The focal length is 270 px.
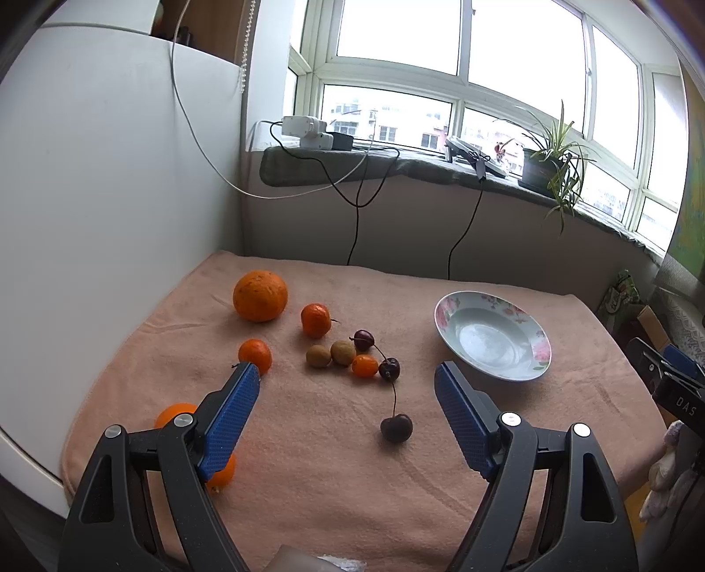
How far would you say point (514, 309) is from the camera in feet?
1.19

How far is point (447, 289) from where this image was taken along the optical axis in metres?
0.45

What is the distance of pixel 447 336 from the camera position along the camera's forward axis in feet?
1.01

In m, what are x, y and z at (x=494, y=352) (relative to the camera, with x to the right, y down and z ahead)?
(0.197, 0.081, 0.318)

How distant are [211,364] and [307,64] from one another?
1172 millimetres

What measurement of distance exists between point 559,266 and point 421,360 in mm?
617

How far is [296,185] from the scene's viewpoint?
1.780 ft

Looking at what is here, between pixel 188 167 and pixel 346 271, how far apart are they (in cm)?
32.2

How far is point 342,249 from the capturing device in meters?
0.61

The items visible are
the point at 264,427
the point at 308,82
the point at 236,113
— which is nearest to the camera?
the point at 264,427

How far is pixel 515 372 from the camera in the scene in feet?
0.91

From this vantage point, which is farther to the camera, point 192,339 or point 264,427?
point 192,339

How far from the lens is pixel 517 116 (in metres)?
0.96

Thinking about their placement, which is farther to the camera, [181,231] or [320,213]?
[320,213]

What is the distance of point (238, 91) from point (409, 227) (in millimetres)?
481

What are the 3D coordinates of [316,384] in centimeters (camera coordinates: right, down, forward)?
(-3.1, 9.4, 26.4)

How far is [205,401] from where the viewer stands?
81mm

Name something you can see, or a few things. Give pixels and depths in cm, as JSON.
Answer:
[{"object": "big orange", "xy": [258, 295], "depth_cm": 31.5}, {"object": "dark cherry", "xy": [396, 428], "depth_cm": 20.7}, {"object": "small tangerine", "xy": [254, 355], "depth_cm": 25.3}, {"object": "small orange fruit", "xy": [364, 365], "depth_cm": 27.3}, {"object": "tabletop", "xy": [335, 474], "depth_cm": 18.2}]
